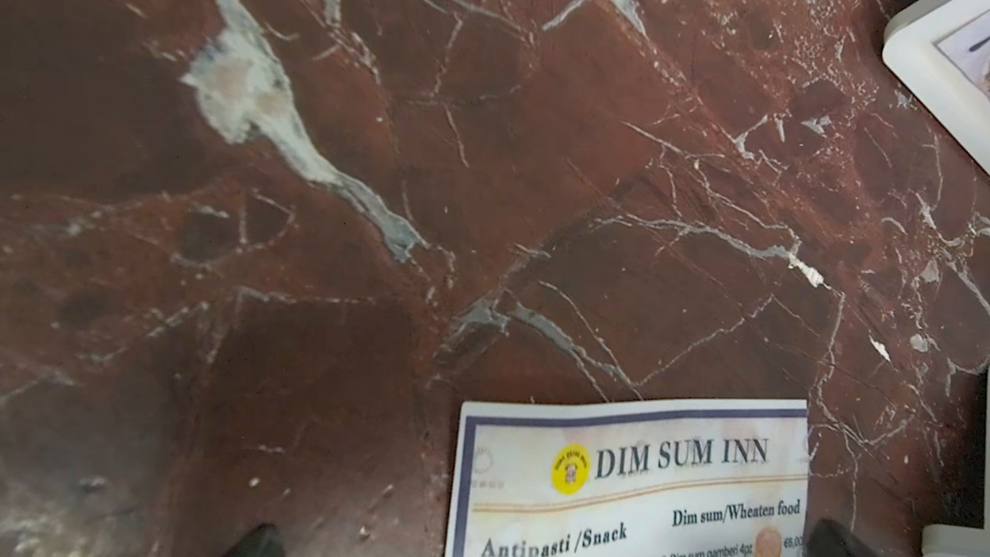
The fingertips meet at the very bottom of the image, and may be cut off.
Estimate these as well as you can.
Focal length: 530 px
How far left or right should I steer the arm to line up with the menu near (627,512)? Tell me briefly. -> From here, 2.6 centimetres to the right.
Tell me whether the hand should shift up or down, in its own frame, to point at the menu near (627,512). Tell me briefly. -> You'd move down.
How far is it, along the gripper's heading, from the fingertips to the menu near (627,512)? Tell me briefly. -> Something like 5.0 centimetres.
